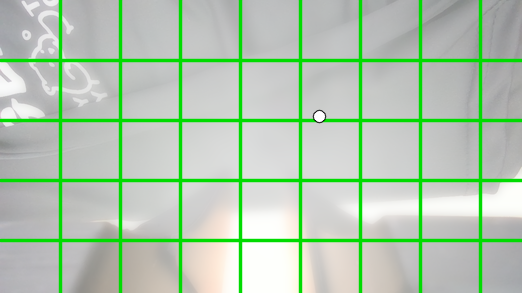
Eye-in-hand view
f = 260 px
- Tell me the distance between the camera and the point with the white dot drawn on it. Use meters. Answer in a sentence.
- I'd say 0.179 m.
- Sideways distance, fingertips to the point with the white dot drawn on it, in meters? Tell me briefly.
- 0.042 m to the right, roughly.
